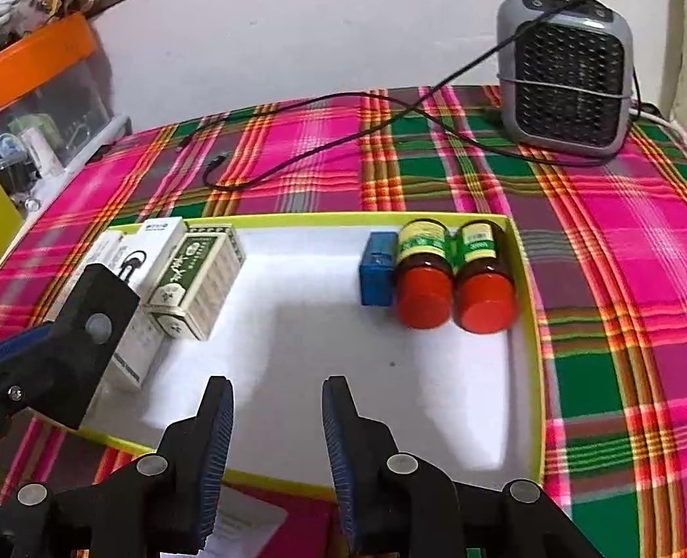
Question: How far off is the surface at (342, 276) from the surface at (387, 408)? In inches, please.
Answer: 3.5 in

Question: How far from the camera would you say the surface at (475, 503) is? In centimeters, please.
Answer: 7.3 cm

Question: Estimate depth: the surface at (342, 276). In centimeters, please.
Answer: 24.1 cm

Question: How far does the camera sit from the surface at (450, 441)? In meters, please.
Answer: 0.167 m

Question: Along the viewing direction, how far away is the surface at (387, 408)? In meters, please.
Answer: 0.182 m

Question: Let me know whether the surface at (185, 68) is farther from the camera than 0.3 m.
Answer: Yes

